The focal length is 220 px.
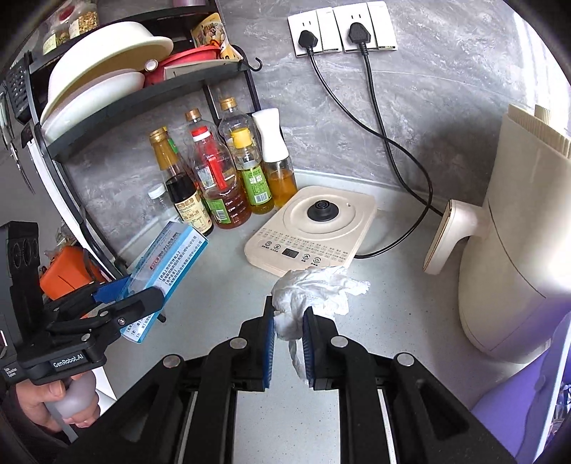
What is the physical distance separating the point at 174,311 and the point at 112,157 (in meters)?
0.343

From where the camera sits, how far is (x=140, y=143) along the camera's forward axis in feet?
1.203

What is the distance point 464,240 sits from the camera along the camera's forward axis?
0.962ft

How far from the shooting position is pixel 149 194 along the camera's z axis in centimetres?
39.2

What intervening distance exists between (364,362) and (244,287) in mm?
285

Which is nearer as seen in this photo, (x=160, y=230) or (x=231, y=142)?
(x=231, y=142)

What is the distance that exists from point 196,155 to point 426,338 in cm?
46.9

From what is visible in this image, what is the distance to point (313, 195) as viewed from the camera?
432 millimetres

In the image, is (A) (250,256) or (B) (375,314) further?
(A) (250,256)

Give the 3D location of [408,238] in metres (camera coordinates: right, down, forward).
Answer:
(0.208, -0.010, 0.331)

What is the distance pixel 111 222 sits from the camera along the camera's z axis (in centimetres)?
37.0

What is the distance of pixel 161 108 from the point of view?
1.211 ft

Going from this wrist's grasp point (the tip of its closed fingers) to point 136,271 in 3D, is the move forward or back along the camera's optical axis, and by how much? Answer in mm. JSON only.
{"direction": "forward", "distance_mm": 31}

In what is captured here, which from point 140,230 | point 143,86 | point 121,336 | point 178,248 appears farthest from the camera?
point 140,230

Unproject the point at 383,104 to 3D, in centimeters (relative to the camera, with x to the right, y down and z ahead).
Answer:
(15.7, -22.5, 27.2)

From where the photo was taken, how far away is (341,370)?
68 millimetres

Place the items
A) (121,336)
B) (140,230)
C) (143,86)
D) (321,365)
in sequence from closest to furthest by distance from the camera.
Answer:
(321,365) < (143,86) < (121,336) < (140,230)

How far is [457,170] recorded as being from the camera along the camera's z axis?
262mm

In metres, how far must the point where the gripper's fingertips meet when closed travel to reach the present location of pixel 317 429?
0.168

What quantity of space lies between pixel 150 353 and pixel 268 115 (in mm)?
449

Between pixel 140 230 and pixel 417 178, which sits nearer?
pixel 417 178

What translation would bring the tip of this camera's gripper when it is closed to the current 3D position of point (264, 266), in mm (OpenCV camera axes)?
(-32, -5, 199)

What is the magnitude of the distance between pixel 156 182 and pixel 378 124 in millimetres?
478

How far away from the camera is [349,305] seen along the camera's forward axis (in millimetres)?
275

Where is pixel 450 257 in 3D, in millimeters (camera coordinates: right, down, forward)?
(266, 20, 280)

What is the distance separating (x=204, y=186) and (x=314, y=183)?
0.754 feet

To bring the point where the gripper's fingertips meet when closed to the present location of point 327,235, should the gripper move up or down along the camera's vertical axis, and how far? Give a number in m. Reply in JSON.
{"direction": "up", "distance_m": 0.051}
